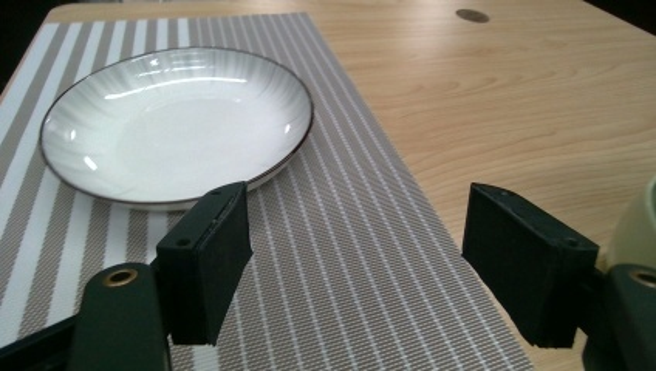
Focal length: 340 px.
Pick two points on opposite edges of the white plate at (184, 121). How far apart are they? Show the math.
True size ≈ 17.5 cm
Opposite edges: (49, 165), (306, 89)
Apparent size = sqrt((306 - 49)^2 + (165 - 89)^2) = 268 px
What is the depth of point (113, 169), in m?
0.225
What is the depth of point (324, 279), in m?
0.193
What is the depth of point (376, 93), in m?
0.328
